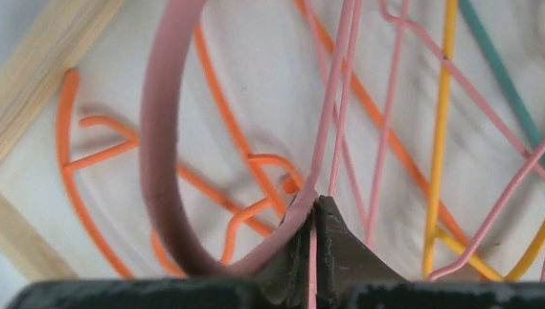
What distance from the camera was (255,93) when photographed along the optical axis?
0.299m

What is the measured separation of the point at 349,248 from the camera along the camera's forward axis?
93mm

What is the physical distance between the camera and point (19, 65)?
0.337 m

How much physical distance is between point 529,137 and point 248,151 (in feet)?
0.628

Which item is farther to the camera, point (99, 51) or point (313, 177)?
point (99, 51)

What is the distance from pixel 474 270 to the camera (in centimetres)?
26.3

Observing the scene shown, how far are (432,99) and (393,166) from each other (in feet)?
0.172

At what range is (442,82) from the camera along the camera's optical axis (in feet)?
0.846

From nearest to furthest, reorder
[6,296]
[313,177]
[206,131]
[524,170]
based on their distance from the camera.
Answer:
[524,170], [313,177], [206,131], [6,296]

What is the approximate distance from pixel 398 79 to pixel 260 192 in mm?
127

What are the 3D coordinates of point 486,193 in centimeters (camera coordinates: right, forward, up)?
(14.3, 26.1, -2.6)

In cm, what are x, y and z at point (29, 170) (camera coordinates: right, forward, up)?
(-19.8, 36.0, -1.3)

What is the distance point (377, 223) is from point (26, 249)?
11.13 inches

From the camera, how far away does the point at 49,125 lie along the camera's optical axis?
35.1cm

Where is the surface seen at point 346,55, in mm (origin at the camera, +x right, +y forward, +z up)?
(51, 278, 68)

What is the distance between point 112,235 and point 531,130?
317mm

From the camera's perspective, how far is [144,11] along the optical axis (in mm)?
318

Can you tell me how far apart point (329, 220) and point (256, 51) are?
0.205 meters

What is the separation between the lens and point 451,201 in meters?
0.268

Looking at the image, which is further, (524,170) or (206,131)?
(206,131)

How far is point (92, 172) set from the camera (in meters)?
0.342

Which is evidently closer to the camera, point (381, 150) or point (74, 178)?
point (381, 150)

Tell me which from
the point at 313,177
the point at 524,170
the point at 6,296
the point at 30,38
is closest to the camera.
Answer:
the point at 524,170
